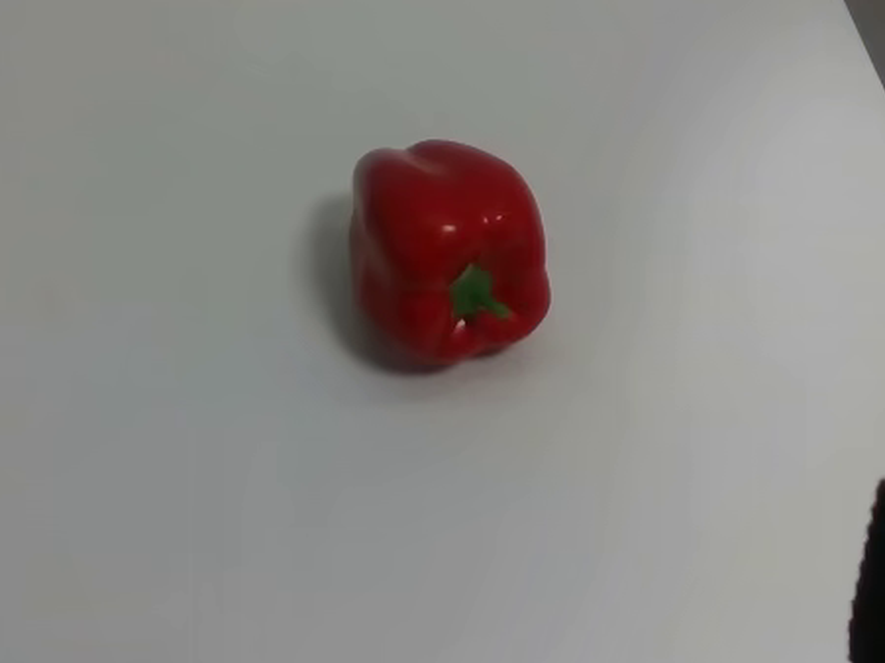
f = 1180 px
Is the gripper lined up with the pepper at (446, 281) to within 4 centimetres? Answer: no
Along the direction of approach, how far does the pepper at (446, 281) lie ahead of the tips? [centimeters] Number only. Answer: 29.7
